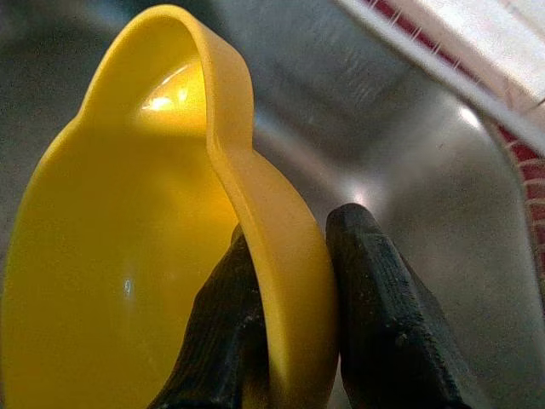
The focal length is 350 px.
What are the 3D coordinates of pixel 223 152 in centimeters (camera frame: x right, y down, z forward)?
(-1.0, -0.9, 6.7)

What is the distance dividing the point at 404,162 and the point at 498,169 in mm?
69

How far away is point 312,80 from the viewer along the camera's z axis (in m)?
0.28

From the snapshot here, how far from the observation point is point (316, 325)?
0.06 m

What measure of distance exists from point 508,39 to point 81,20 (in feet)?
1.20

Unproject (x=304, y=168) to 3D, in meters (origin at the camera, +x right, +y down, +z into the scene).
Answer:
(0.031, -0.030, 0.330)

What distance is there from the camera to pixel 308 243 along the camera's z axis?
0.07m

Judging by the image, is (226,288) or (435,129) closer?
(226,288)

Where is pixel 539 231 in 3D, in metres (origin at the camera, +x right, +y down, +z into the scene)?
(0.148, 0.018, 0.188)

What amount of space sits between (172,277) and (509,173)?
21.8 cm

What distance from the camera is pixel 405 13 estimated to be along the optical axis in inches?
10.12

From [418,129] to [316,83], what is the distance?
0.293ft

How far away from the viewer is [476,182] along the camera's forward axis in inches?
9.18

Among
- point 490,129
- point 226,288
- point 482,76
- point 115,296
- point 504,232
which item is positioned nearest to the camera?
point 226,288

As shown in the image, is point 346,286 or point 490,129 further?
point 490,129

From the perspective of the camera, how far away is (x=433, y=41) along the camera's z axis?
0.25 m

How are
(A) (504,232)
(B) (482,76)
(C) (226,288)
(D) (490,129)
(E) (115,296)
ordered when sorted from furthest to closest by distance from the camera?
1. (B) (482,76)
2. (D) (490,129)
3. (A) (504,232)
4. (E) (115,296)
5. (C) (226,288)

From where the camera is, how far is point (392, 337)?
55 mm

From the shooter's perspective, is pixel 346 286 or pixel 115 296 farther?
pixel 115 296

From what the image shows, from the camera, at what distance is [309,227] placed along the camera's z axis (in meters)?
0.07

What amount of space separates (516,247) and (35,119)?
317mm

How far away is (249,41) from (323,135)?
102 millimetres

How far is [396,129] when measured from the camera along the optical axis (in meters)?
0.27
